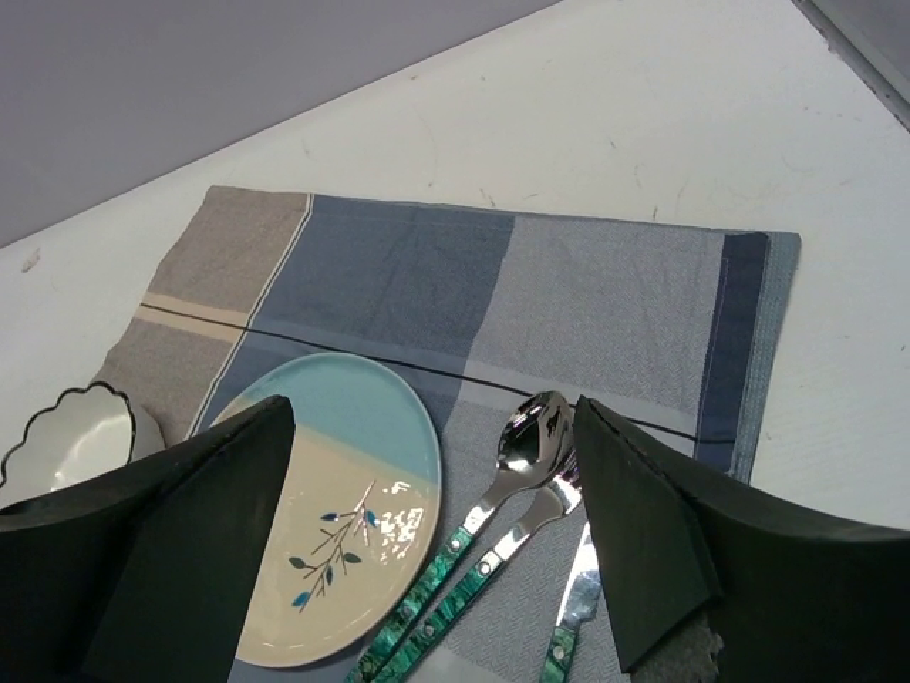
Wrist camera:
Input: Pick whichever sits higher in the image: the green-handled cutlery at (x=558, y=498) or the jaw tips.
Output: The jaw tips are higher in the image.
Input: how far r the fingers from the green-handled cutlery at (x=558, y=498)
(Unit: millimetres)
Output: Approximately 202 mm.
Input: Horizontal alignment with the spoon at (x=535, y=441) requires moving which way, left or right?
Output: I'd say right.
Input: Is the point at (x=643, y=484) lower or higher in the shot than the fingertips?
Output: In the shot, the point at (x=643, y=484) appears lower than the fingertips.
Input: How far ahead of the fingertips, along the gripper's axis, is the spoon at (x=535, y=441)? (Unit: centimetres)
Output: 8.4 cm more.
